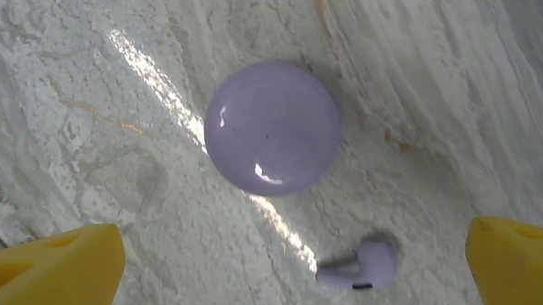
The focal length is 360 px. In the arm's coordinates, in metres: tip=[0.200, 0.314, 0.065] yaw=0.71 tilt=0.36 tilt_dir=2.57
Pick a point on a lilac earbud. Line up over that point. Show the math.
Lilac earbud: pixel (380, 265)
Where the gripper would land: (304, 189)
Error right in the picture ≈ 0.028 m
Error up in the picture ≈ -0.032 m
Picture right, in the arm's axes = (cos(yaw), sin(yaw)) = (cos(0.71), sin(0.71)) = (0.758, 0.652)
Picture up, in the arm's axes = (-sin(yaw), cos(yaw)) = (-0.652, 0.758)
Move = error right · picture right + error up · picture up = 0.028 · (0.758, 0.652) + (-0.032) · (-0.652, 0.758) = (0.042, -0.006) m
Target = tip + move = (0.200, 0.314) + (0.042, -0.006) = (0.242, 0.308) m
Distance to move = √(0.042² + (-0.006)²) = 0.042 m
Already lined up (within 0.02 m)? 0.042 ≥ 0.02, so no
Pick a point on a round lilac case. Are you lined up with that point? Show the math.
Round lilac case: pixel (272, 127)
Where the gripper would land: (304, 189)
Error right in the picture ≈ -0.011 m
Error up in the picture ≈ 0.023 m
Picture right, in the arm's axes = (cos(yaw), sin(yaw)) = (cos(0.71), sin(0.71)) = (0.758, 0.652)
Picture up, in the arm's axes = (-sin(yaw), cos(yaw)) = (-0.652, 0.758)
Move = error right · picture right + error up · picture up = -0.011 · (0.758, 0.652) + 0.023 · (-0.652, 0.758) = (-0.023, 0.010) m
Target = tip + move = (0.200, 0.314) + (-0.023, 0.010) = (0.177, 0.324) m
Distance to move = √((-0.023)² + 0.010²) = 0.025 m
Lined up (within 0.02 m)? 0.025 ≥ 0.02, so no
